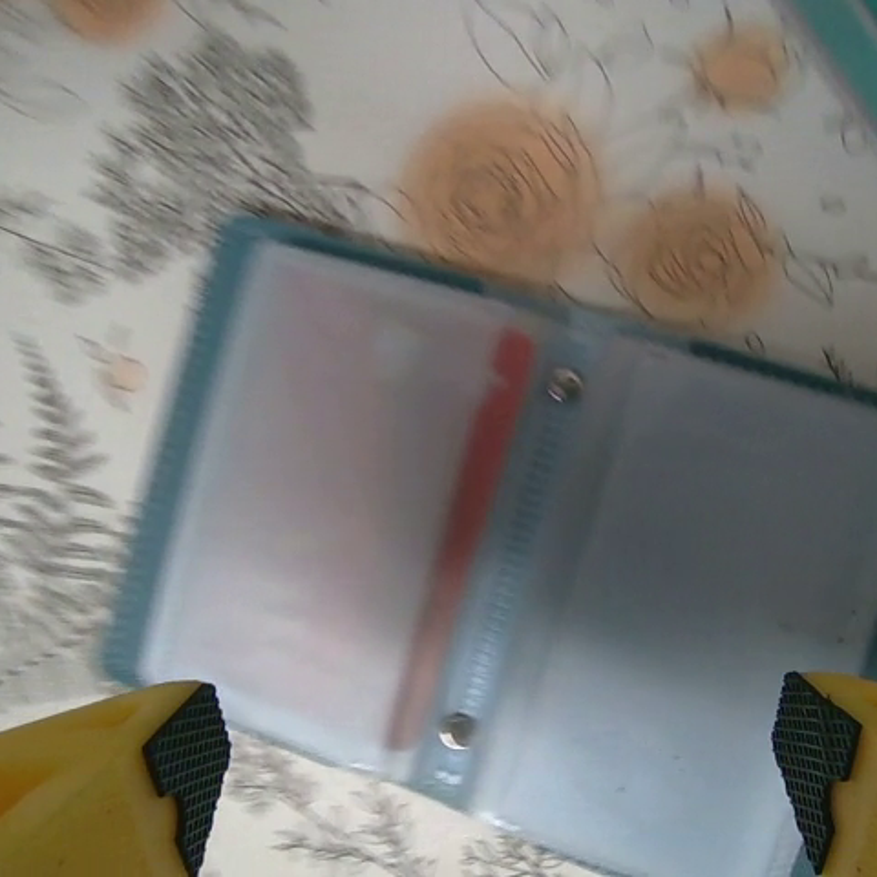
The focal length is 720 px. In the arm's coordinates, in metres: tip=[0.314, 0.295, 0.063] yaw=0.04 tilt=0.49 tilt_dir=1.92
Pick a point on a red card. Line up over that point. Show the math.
Red card: at (461, 550)
Going straight down, the gripper lands at: (531, 636)
Error right in the picture ≈ -0.013 m
Error up in the picture ≈ 0.016 m
Picture right, in the arm's axes = (cos(yaw), sin(yaw)) = (cos(0.04), sin(0.04)) = (0.999, 0.040)
Picture up, in the arm's axes = (-sin(yaw), cos(yaw)) = (-0.040, 0.999)
Move = error right · picture right + error up · picture up = -0.013 · (0.999, 0.040) + 0.016 · (-0.040, 0.999) = (-0.014, 0.015) m
Goal = tip + move = (0.314, 0.295) + (-0.014, 0.015) = (0.300, 0.310) m
Distance to move = √((-0.014)² + 0.015²) = 0.021 m
Lined up already (within 0.02 m)? 0.021 ≥ 0.02, so no
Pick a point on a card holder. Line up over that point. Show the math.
Card holder: at (541, 567)
Going straight down, the gripper lands at: (531, 636)
Error right in the picture ≈ 0.002 m
Error up in the picture ≈ 0.013 m
Picture right, in the arm's axes = (cos(yaw), sin(yaw)) = (cos(0.04), sin(0.04)) = (0.999, 0.040)
Picture up, in the arm's axes = (-sin(yaw), cos(yaw)) = (-0.040, 0.999)
Move = error right · picture right + error up · picture up = 0.002 · (0.999, 0.040) + 0.013 · (-0.040, 0.999) = (0.001, 0.013) m
Goal = tip + move = (0.314, 0.295) + (0.001, 0.013) = (0.315, 0.308) m
Distance to move = √(0.001² + 0.013²) = 0.013 m
Lined up already (within 0.02 m)? 0.013 < 0.02, so yes
